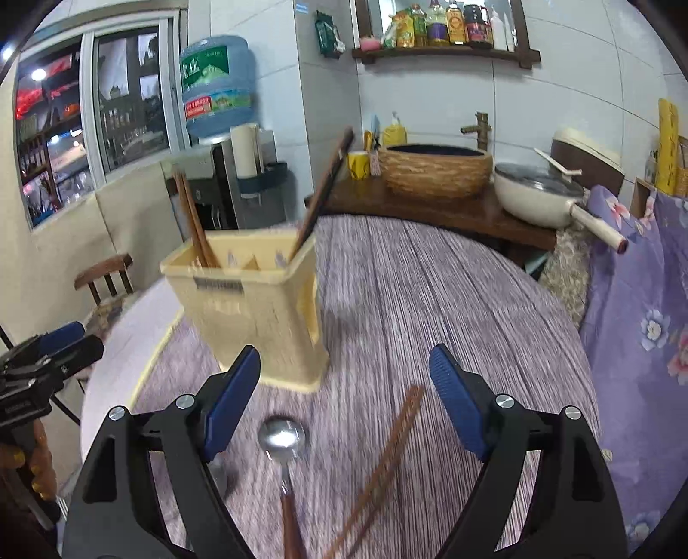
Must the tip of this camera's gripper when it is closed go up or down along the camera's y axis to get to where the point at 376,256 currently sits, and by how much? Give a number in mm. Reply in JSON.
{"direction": "up", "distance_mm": 77}

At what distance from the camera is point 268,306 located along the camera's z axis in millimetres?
195

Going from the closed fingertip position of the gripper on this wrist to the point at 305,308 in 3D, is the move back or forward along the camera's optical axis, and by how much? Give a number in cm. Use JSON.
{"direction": "forward", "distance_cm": 10.5}

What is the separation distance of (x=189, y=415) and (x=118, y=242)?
1.040 m

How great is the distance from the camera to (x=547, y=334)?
0.938 feet

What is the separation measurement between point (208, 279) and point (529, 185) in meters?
0.671

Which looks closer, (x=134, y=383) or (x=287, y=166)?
(x=134, y=383)

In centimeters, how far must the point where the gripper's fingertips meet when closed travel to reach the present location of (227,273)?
11.3

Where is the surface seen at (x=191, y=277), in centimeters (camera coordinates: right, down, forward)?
(-13.1, 0.0, 19.9)

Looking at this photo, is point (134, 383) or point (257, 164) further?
point (257, 164)

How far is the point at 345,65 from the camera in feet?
2.762

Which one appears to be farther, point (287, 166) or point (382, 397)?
point (287, 166)

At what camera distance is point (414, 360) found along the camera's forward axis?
29.0cm

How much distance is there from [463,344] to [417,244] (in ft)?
0.874

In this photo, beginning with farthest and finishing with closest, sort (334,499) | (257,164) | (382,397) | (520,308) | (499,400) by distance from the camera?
1. (257,164)
2. (520,308)
3. (382,397)
4. (334,499)
5. (499,400)

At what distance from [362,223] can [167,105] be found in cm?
97.0

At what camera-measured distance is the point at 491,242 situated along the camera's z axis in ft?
2.127

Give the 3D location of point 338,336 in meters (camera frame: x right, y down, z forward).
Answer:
(-0.009, 0.076, 0.333)

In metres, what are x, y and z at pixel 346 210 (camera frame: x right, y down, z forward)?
(0.004, -0.210, 0.811)

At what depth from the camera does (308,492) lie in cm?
17.3

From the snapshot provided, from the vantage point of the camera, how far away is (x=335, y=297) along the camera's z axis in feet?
1.312

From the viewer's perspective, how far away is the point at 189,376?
28.3 cm

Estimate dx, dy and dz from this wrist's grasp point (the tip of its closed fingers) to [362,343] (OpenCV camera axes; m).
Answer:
(0.021, 0.045, 0.191)

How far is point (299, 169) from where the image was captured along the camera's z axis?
0.898 meters

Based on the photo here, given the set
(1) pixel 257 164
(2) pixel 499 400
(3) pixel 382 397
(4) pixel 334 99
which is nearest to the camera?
(2) pixel 499 400

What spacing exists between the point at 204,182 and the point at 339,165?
2.482 feet

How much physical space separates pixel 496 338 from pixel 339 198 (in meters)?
0.655
